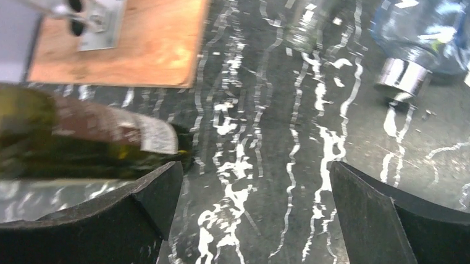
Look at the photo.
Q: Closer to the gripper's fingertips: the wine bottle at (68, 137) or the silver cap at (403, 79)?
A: the silver cap
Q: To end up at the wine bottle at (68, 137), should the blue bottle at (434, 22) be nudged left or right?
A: left
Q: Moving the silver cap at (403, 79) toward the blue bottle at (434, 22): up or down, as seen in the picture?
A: up
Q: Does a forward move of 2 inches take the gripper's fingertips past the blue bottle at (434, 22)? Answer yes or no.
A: no
